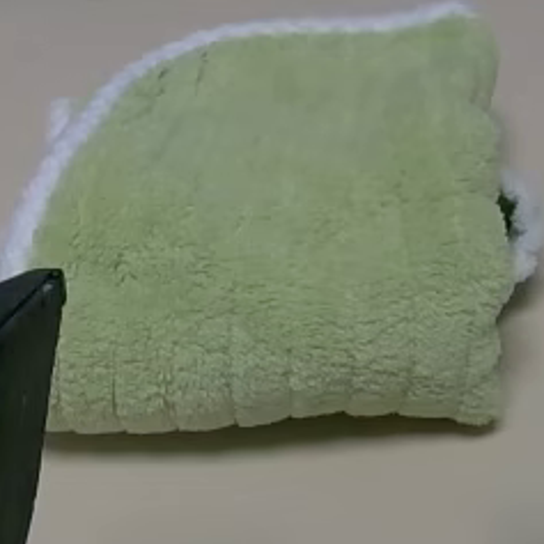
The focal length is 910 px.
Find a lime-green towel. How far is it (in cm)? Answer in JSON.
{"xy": [283, 230], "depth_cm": 20.5}
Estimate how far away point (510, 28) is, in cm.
37.8
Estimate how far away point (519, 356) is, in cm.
21.7
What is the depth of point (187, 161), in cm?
22.9
